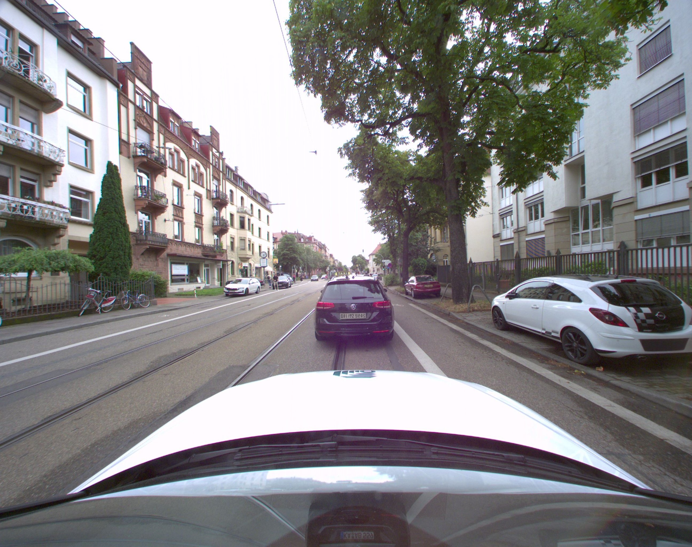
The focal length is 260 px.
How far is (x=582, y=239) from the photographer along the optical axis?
60.4ft

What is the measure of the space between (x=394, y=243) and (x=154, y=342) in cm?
2749

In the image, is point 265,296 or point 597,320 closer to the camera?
point 597,320

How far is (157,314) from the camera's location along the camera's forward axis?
12.2 meters

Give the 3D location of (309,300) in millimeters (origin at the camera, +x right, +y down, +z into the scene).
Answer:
(-2423, 1665, 15309)

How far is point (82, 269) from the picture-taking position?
1156 centimetres

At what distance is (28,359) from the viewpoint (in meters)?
5.26

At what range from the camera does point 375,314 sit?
16.7ft

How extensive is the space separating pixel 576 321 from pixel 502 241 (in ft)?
77.6

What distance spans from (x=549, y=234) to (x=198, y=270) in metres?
36.5

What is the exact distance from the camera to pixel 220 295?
22.3 meters

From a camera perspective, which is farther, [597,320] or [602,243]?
[602,243]

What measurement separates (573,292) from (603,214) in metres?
18.0

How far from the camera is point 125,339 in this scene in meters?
6.78

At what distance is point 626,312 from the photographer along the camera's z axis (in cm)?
403

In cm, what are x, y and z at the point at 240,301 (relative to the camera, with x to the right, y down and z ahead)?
(-696, 187, 1634)

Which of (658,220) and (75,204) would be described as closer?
(658,220)

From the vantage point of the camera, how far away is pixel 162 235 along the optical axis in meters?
23.8

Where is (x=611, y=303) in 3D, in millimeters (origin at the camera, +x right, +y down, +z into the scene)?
(4166, 492, 4134)

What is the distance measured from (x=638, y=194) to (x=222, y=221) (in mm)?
36623

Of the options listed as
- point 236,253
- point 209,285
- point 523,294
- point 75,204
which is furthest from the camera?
point 236,253

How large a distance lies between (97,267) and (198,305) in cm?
494

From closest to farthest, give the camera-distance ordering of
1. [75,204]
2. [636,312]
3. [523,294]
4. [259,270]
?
[636,312], [523,294], [75,204], [259,270]
